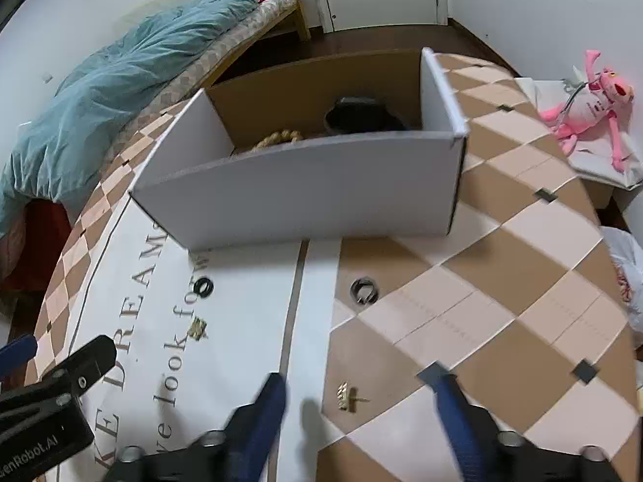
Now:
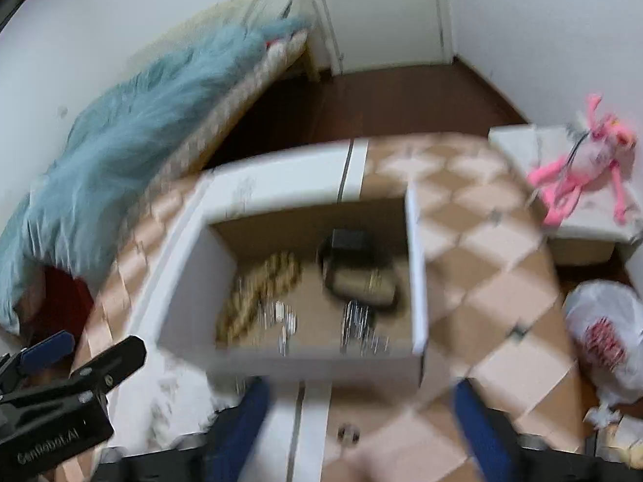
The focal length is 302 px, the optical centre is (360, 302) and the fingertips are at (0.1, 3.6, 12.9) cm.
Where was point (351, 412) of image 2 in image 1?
[367, 269]
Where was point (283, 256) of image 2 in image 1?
[285, 133]
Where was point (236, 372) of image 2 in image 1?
[226, 231]
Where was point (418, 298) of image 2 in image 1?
[450, 103]
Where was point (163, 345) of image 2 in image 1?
[142, 195]
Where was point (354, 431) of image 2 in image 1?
[371, 284]
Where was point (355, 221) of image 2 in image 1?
[365, 90]
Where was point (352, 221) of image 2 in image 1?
[362, 89]
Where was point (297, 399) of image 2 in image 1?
[298, 260]
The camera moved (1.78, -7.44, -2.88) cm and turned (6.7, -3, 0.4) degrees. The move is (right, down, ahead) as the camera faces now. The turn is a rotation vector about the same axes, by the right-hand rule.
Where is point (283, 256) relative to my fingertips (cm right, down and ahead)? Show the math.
In image 1: (285, 133)
Lens distortion: too large to triangulate
Estimated depth ≈ 26.2 cm
Right of the camera ≈ -6.9 cm
Down from the camera ≈ -4.2 cm
Offset = (right, down, depth) - fingertips = (-6.9, -4.2, 26.2) - (0.1, 3.6, 12.9) = (-7.0, -7.8, 13.3) cm
Between the fingers? no
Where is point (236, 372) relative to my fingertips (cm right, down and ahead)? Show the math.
In image 1: (226, 231)
Lens distortion: too large to triangulate
Estimated depth ≈ 19.8 cm
Right of the camera ≈ -8.8 cm
Down from the camera ≈ 5.0 cm
Offset = (right, down, depth) - fingertips = (-8.8, 5.0, 19.8) - (0.1, 3.6, 12.9) = (-8.9, 1.4, 6.9) cm
Between the fingers? no
